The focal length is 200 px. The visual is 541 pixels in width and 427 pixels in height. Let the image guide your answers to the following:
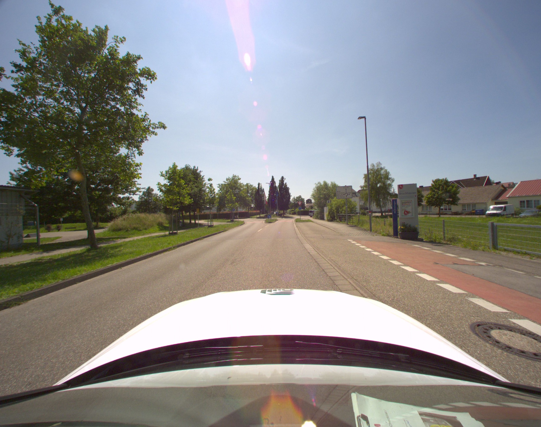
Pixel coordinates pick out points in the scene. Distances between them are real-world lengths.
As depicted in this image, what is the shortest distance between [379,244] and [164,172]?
19483mm

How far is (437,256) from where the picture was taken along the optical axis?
7179 millimetres

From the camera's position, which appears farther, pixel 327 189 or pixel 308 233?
pixel 327 189

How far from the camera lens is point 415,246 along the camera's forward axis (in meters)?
9.23

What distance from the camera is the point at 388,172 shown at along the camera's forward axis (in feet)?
177

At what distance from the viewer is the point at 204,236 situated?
555 inches

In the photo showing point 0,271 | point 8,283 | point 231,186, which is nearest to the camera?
point 8,283

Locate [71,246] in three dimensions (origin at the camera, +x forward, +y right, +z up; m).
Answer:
(15.78, -15.78, -2.61)

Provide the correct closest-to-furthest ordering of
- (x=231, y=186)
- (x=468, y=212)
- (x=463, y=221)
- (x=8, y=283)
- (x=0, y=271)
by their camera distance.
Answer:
(x=8, y=283), (x=0, y=271), (x=463, y=221), (x=468, y=212), (x=231, y=186)

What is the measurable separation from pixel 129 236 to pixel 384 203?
53.3 m

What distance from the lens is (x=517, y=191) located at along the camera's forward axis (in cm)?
4119

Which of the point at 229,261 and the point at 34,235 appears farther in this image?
the point at 34,235

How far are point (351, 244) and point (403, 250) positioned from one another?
84.3 inches

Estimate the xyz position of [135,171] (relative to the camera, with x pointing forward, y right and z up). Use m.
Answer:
(12.64, -8.67, 2.50)

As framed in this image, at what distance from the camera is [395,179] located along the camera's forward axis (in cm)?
5321

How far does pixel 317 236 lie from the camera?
41.2 ft

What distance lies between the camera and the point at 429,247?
9.09 meters

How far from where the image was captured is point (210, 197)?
32.0 meters

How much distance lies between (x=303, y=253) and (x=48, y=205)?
74.8 feet

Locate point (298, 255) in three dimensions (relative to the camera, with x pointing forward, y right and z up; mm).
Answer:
(7257, 888, -1523)

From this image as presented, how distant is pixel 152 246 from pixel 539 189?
207 ft

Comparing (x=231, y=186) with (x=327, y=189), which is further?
(x=231, y=186)

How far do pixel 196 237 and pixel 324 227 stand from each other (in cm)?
1187
